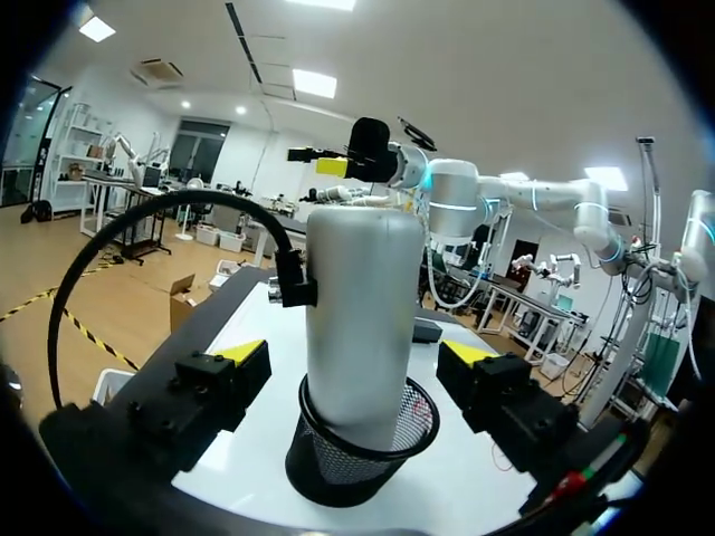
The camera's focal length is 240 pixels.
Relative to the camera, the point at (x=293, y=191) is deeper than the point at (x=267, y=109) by 4.4 feet.
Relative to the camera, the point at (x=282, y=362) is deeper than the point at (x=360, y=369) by 0.6 feet.
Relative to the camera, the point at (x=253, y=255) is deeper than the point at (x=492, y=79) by 6.8 feet.
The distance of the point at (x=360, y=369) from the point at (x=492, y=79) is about 8.3 feet.
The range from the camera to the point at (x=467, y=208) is 1.4 feet.
